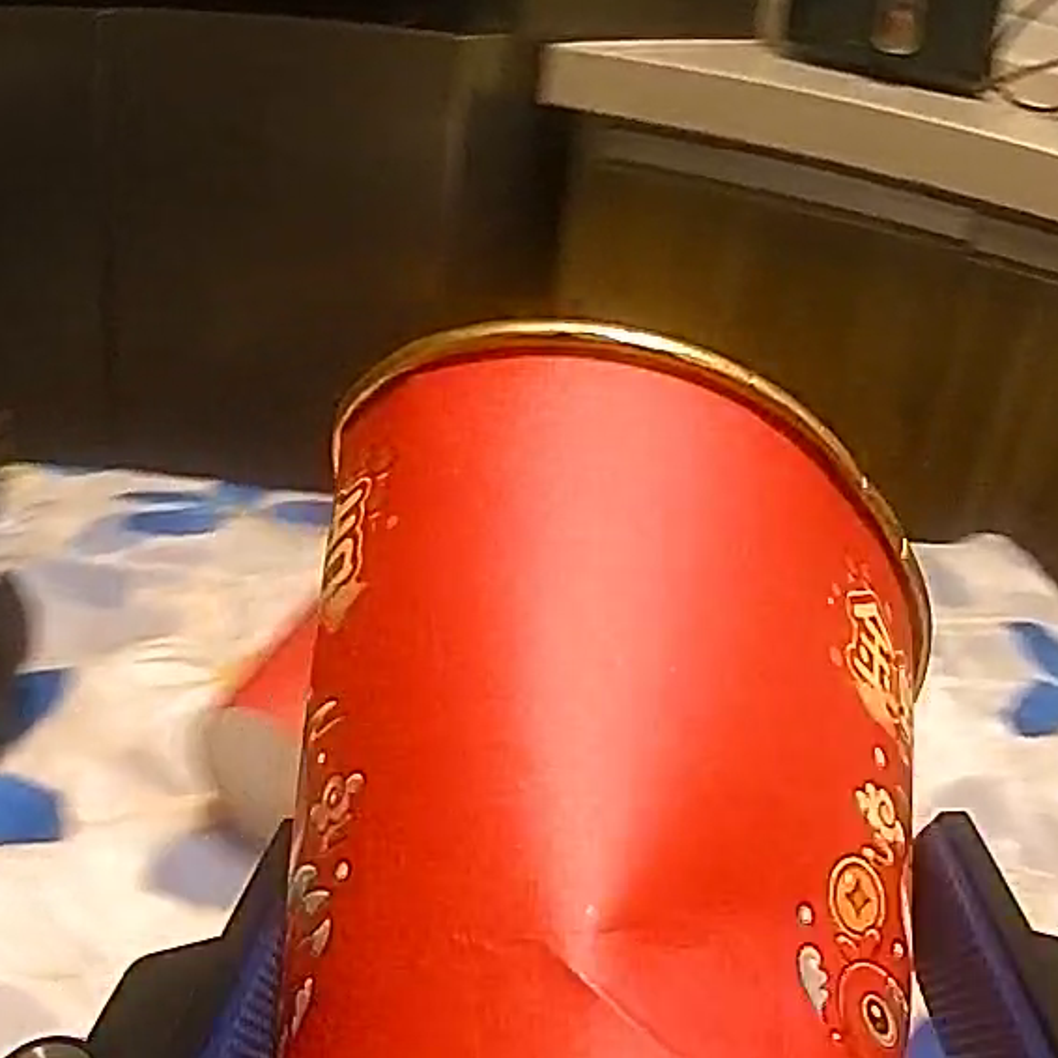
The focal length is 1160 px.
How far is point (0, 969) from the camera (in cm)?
23.6
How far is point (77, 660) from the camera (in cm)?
34.0
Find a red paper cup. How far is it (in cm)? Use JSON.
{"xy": [595, 982], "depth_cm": 7.7}
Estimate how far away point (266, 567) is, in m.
0.41
